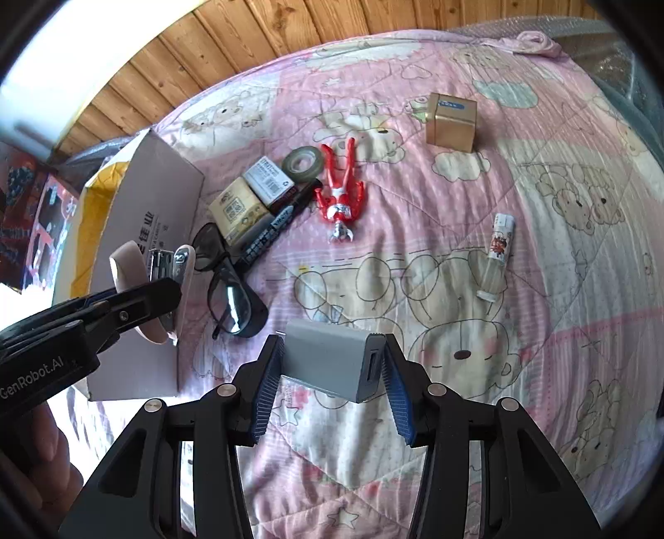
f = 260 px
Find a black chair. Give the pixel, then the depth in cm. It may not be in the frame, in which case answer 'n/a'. n/a
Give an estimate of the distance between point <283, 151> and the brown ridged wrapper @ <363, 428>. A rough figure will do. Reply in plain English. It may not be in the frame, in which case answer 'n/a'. n/a
What is the depth value of the grey power bank? A rough figure will do. Reply in plain English. It may not be in the frame, in which case answer 'n/a'. The range from the camera to the grey power bank is 10 cm.
Is the distance from the camera to point <538, 209> greater than the distance to the box wall @ <153, 199>? (yes/no)
It may not be in the frame, in which case answer 'n/a'. no
